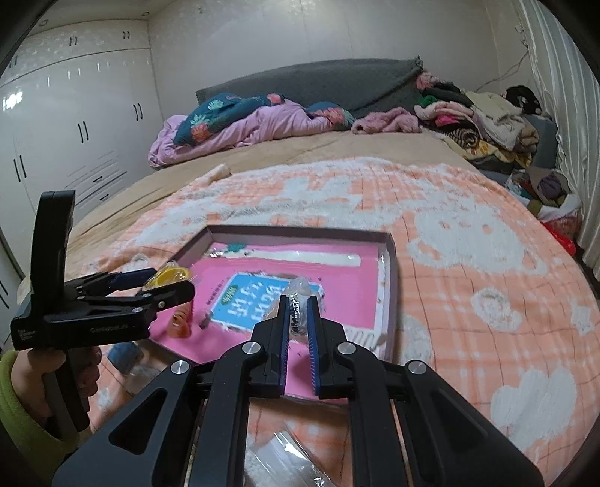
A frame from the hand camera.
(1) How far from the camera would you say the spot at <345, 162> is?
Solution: I'd say 69.4 centimetres.
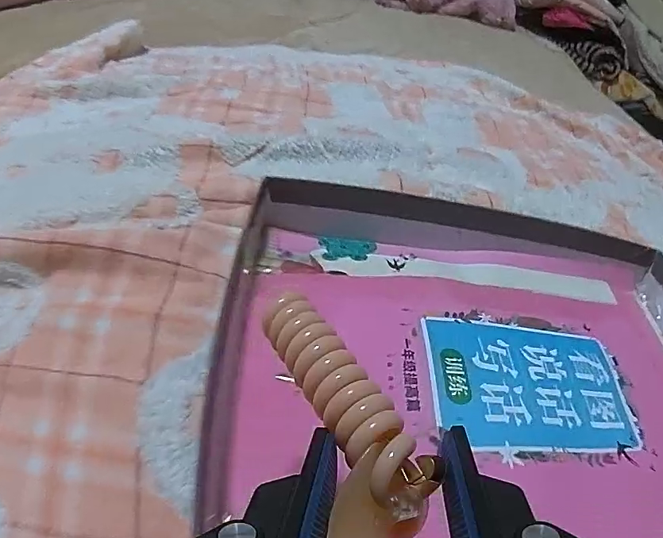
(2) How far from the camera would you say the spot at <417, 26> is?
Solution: I'd say 102.3 centimetres.
